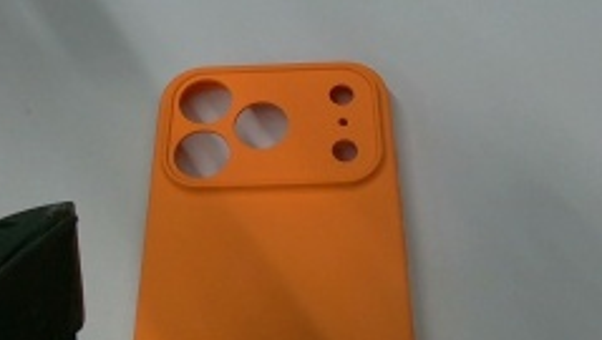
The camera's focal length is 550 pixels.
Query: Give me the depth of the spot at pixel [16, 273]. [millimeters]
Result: 62 millimeters from the camera.
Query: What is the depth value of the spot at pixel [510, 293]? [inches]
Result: Around 6.2 inches.
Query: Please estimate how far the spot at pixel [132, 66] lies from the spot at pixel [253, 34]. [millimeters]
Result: Somewhere around 46 millimeters.
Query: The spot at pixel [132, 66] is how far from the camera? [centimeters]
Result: 20.1 centimeters or so.
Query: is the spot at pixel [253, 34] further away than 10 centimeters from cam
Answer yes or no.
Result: yes
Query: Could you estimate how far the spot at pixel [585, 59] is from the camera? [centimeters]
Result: The camera is 19.4 centimeters from the spot at pixel [585, 59].
